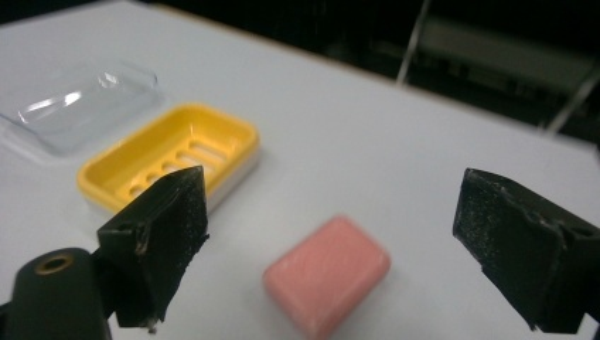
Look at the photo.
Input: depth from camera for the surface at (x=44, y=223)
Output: Its depth is about 230mm.
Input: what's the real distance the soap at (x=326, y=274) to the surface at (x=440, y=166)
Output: My estimate is 198mm.
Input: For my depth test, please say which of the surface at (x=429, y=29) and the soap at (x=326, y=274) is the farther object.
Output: The surface at (x=429, y=29), by depth.
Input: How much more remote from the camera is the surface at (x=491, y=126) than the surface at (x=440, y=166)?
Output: 65mm farther.
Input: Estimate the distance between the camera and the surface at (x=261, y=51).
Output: Its depth is about 478mm.
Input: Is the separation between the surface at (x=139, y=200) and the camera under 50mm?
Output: no
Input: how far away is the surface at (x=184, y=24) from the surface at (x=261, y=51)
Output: Looks like 160mm.
